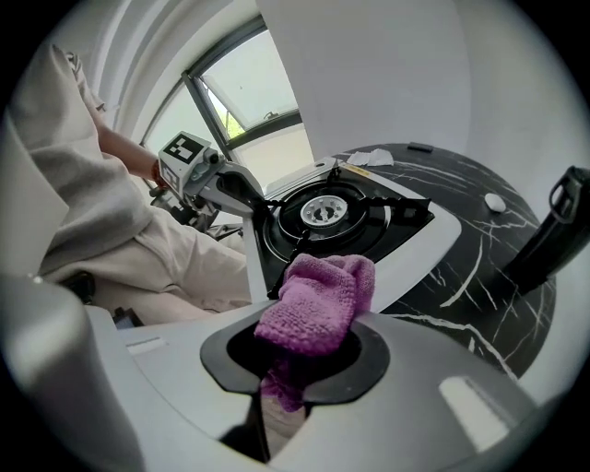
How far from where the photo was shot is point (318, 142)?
2.510 ft

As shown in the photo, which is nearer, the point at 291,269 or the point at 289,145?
the point at 291,269

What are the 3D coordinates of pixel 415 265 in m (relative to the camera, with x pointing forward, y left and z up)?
(0.108, -0.113, -0.031)

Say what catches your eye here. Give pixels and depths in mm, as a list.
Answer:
- crumpled white tissue (373, 158): 422 mm
- cloth (318, 300): 72 mm

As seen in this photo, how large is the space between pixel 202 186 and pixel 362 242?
257mm

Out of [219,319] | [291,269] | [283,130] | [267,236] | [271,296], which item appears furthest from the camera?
[283,130]

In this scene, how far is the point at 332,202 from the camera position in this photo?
0.209 meters

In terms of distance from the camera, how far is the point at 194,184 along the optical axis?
0.200 metres

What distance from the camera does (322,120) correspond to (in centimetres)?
65.9

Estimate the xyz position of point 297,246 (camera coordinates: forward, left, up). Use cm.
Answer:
(14.8, 0.0, -1.4)

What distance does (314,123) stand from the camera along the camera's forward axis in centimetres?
68.6

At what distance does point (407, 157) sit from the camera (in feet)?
1.250

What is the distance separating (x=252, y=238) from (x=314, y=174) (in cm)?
19.0

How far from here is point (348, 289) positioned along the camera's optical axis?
0.078 metres

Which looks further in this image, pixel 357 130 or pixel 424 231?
pixel 357 130

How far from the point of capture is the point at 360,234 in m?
0.152

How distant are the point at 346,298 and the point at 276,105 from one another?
1.603 metres

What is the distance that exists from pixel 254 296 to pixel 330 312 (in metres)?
0.104
